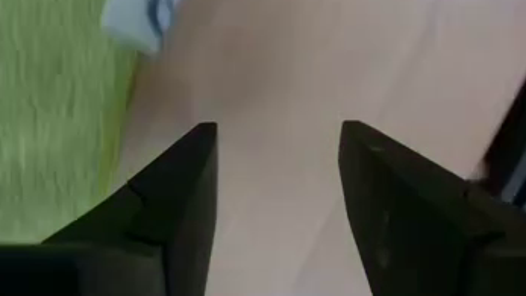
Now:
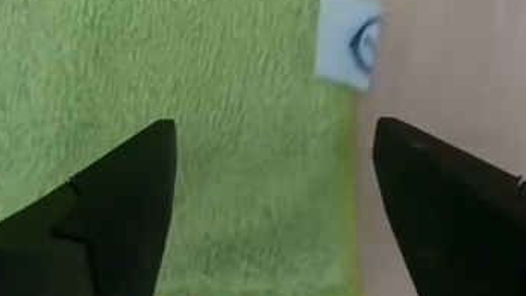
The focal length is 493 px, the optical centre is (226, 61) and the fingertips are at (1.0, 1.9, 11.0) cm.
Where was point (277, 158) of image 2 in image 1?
[35, 109]
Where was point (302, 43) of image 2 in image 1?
out of view
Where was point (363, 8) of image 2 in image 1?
out of view
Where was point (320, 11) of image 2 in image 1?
out of view
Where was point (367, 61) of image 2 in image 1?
[164, 24]
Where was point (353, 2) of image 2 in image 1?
out of view
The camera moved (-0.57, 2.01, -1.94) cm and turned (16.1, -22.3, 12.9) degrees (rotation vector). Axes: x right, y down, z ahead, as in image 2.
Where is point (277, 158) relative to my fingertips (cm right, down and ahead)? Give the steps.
Same point in image 1: (35, 109)
Lens distortion: small
Without the rotation = (35, 109) rotated by (-16.1, 22.3, -12.9) degrees = (260, 271)
Disparity in y = 271 − 158 = 113 px
Pixels from centre = 271 − 61 = 210 px
Depth = (focal length × move down − pixels from centre × move ahead) / disparity = (493 × 2.01 − 210 × (-1.94)) / 113 = (990.93 − (-407.4)) / 113 = 1398.33 / 113 = 12.4 cm
Right of the camera = (x − centre x) × depth / focal length = (277 − 226) × 12.4 / 493 = 1.3 cm
Down from the camera = (y − centre y) × depth / focal length = (158 − 61) × 12.4 / 493 = 2.4 cm
Offset = (right, down, depth) − fingertips = (1.3, 2.4, 12.4) − (1.0, 1.9, 11.0) = (0.3, 0.5, 1.4) cm
Between the fingers? maybe
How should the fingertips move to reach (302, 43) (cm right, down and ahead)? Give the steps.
Same point in image 1: out of view, so can't triangulate
Depth by eye ≈ 12.3 cm
Right of the camera = (x − centre x) × depth / focal length = (302 − 226) × 12.3 / 493 = 1.9 cm
Down from the camera = (y − centre y) × depth / focal length = (43 − 61) × 12.3 / 493 = -0.4 cm
Offset = (right, down, depth) − fingertips = (1.9, -0.4, 12.3) − (1.0, 1.9, 11.0) = (0.9, -2.3, 1.3) cm
Between the fingers? no
